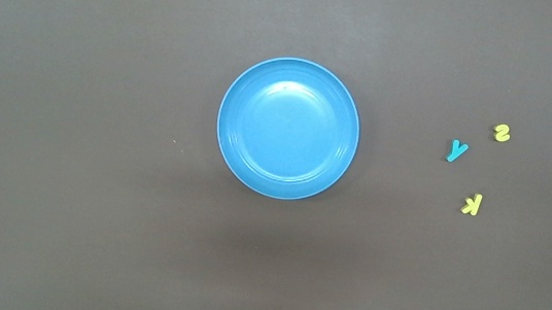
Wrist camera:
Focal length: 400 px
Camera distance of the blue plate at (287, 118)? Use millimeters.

Around 568 mm.

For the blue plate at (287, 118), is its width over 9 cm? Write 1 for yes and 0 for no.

1

